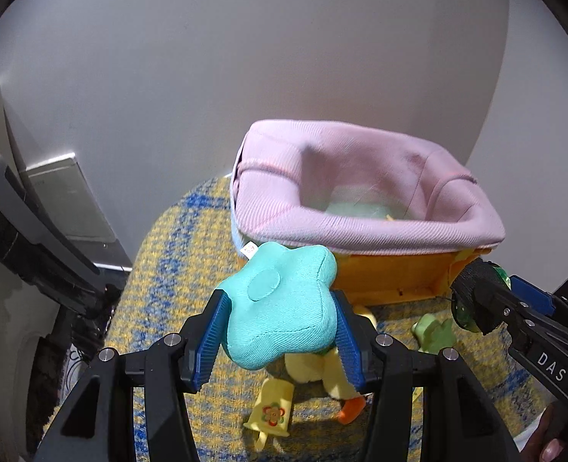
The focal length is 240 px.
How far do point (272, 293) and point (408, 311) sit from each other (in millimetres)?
235

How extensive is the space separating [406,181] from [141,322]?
1.276ft

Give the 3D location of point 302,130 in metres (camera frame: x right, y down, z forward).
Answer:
(0.023, -0.120, 0.261)

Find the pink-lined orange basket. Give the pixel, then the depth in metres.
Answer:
[376,221], 0.163 metres

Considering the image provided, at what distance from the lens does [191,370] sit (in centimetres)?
6.0

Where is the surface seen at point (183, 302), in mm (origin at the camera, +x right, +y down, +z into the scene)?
(-118, 84, 249)

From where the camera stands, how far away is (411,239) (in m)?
0.158

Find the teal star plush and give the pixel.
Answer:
(280, 305)

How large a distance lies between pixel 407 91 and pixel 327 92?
139 mm

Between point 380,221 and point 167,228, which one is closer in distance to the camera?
point 380,221

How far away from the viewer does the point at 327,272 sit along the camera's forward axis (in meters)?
0.107

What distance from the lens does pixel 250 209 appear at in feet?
0.541

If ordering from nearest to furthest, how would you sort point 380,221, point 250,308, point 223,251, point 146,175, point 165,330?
point 250,308 < point 380,221 < point 165,330 < point 223,251 < point 146,175

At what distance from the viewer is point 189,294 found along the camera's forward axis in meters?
0.257

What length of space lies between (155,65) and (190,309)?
14.75 inches

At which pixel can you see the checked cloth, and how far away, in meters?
(173,244), 0.305 meters

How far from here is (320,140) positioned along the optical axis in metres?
0.260

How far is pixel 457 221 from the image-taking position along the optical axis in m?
0.218

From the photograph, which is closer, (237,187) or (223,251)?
(237,187)

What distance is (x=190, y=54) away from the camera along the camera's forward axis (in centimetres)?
26.6
